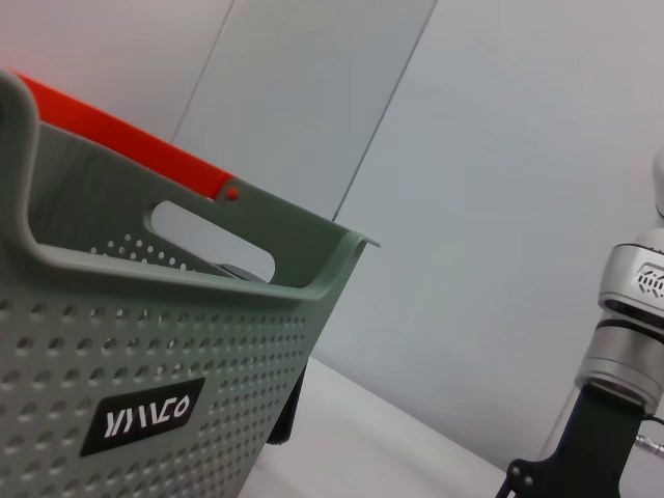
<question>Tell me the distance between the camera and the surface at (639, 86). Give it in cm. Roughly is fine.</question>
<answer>~78 centimetres</answer>
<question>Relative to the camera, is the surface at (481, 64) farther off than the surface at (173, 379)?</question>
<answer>yep</answer>
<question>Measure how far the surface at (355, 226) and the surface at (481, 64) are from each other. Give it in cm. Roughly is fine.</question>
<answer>~28 centimetres</answer>
